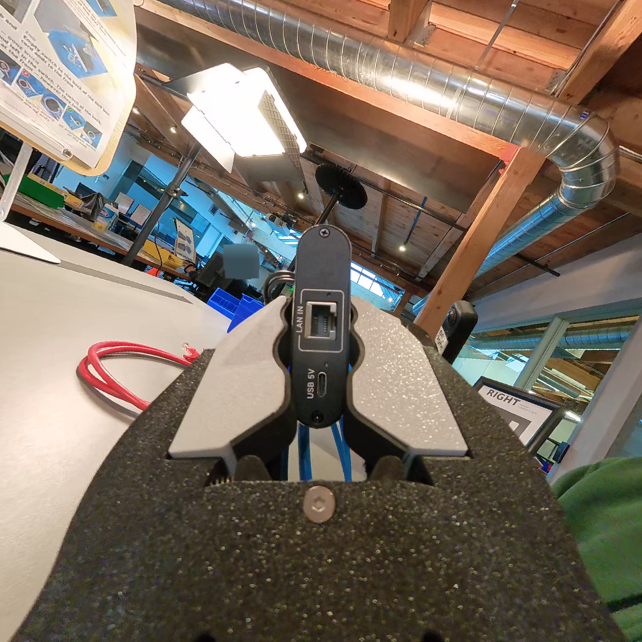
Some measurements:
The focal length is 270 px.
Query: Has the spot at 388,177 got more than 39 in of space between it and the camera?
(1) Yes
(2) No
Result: 1
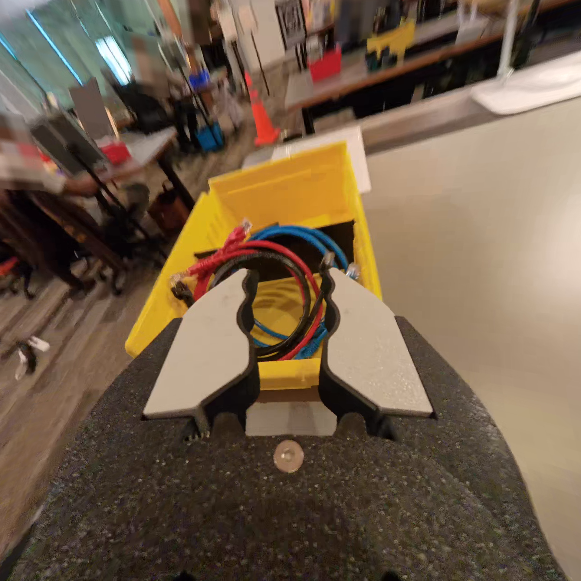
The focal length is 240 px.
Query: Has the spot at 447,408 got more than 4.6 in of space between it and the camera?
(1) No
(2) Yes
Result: 1
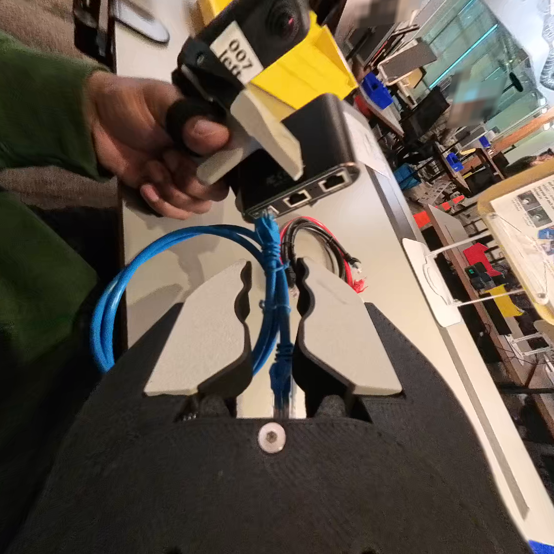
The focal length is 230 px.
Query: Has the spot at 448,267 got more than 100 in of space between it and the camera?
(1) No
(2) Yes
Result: 1
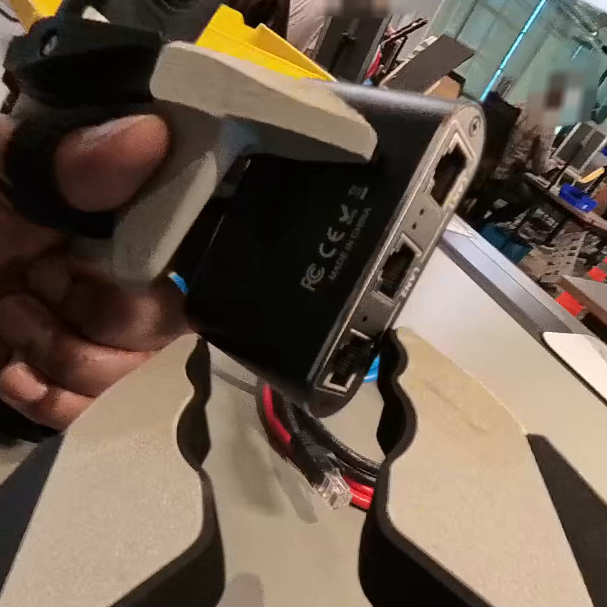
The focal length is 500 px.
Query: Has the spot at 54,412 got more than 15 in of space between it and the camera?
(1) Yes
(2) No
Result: 2
